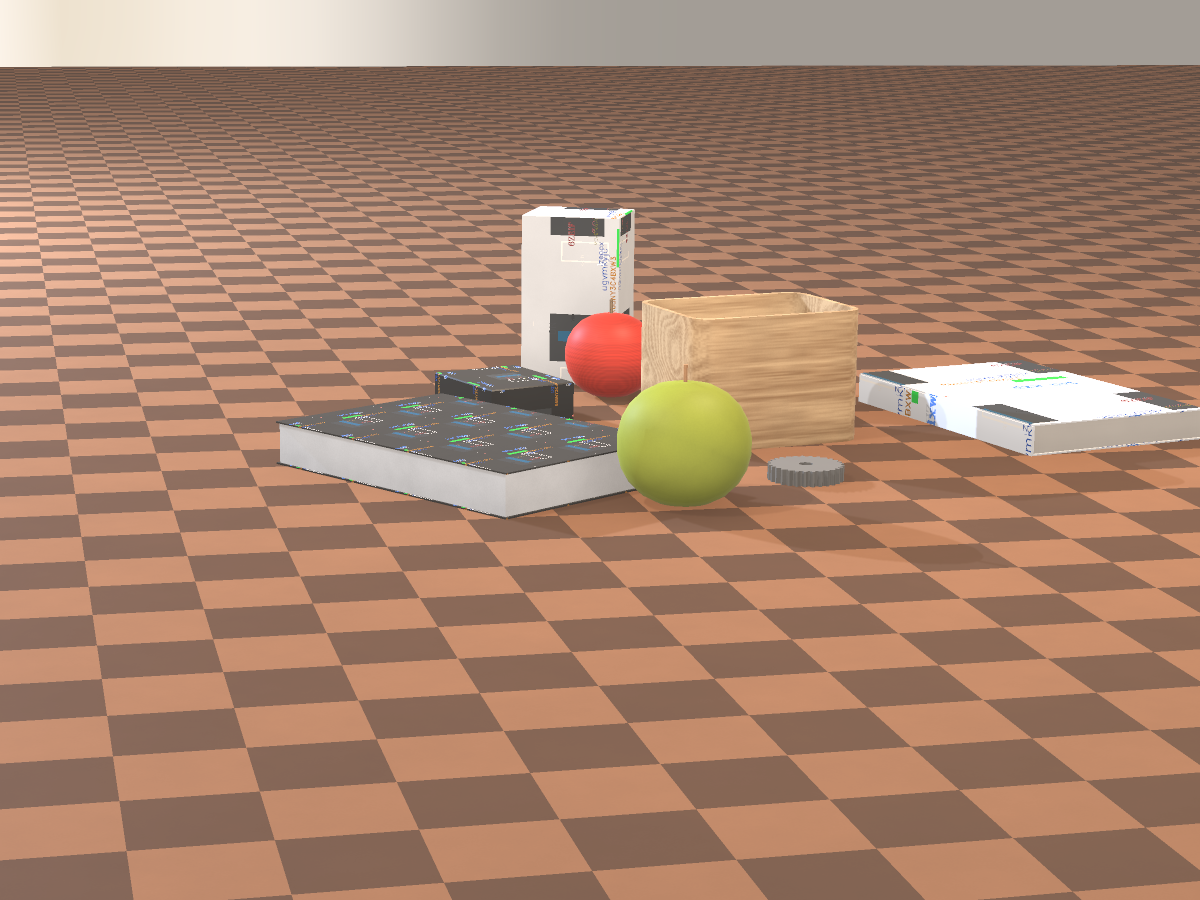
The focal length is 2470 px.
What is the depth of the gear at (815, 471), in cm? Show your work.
True size ≈ 4.7 cm
Edge pixels: (767, 471), (843, 471)
Apparent size = 843 - 767 = 76 px
Distance = focal length × true size / apparent size = 2470 × 4.7 / 76 = 152.8 cm
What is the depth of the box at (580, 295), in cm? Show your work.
True size ≈ 8.6 cm
Edge pixels: (522, 294), (633, 296)
Apparent size = √((633 - 522)² + (296 - 294)²) = 111 px
Distance = focal length × true size / apparent size = 2470 × 8.6 / 111 = 191.4 cm
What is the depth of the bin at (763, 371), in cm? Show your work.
True size ≈ 14.4 cm
Edge pixels: (641, 371), (855, 371)
Apparent size = 855 - 641 = 214 px
Distance = focal length × true size / apparent size = 2470 × 14.4 / 214 = 166.2 cm
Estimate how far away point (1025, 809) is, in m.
0.970
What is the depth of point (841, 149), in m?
3.911
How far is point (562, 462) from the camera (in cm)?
146.3
